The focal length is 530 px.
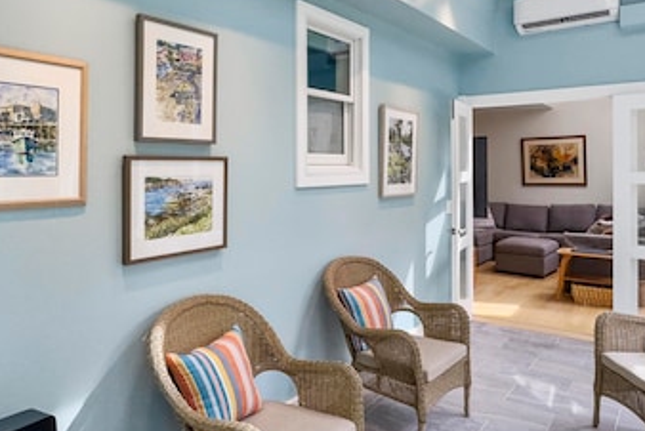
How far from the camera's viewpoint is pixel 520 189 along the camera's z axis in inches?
364

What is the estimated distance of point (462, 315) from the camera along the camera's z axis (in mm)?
3068

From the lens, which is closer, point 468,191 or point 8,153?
point 8,153

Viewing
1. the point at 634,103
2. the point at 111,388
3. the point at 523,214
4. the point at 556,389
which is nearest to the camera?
the point at 111,388

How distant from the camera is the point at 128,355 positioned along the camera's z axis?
2.05m

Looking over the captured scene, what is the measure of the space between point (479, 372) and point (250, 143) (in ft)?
7.79

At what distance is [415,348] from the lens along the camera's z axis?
2.58m

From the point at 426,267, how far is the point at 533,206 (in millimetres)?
5105

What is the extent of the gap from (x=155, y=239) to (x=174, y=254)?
0.12 metres

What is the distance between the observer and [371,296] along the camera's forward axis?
308 centimetres

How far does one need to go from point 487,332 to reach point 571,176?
506cm

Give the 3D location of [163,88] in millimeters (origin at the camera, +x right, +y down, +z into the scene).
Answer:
(-644, -507, 2135)

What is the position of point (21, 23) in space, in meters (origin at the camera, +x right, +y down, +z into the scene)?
(-0.98, -0.62, 1.72)

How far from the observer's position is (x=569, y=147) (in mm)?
8710

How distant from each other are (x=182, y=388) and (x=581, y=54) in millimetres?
4040

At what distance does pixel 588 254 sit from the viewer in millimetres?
5909

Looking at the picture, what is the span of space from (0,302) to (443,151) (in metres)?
3.69

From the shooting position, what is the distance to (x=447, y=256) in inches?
185

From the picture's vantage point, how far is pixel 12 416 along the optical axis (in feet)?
5.28

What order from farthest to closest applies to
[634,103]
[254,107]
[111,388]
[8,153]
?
1. [634,103]
2. [254,107]
3. [111,388]
4. [8,153]

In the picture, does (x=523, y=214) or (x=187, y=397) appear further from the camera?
(x=523, y=214)

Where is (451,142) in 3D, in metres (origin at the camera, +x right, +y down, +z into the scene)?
(1.12, -0.63, 4.64)

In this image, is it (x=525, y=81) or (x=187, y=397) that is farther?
(x=525, y=81)
